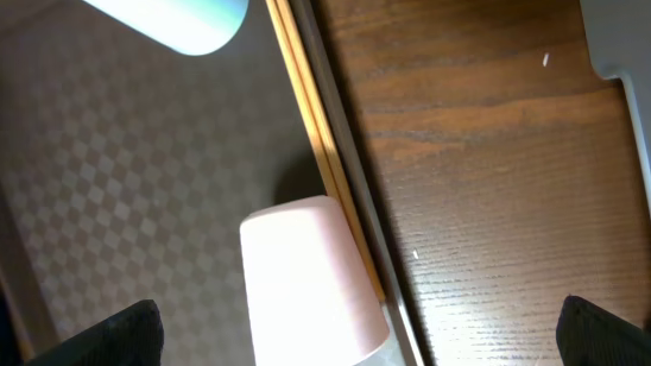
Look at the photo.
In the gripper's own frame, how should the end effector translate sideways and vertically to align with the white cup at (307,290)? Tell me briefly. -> Shift 28 mm to the left and 54 mm down.
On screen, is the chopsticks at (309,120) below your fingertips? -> No.
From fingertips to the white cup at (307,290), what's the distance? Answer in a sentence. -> The gap from the gripper tips to the white cup at (307,290) is around 103 mm.
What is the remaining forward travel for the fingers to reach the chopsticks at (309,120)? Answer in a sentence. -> The remaining forward travel before the fingers are even with the chopsticks at (309,120) is 166 mm.
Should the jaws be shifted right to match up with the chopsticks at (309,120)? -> no
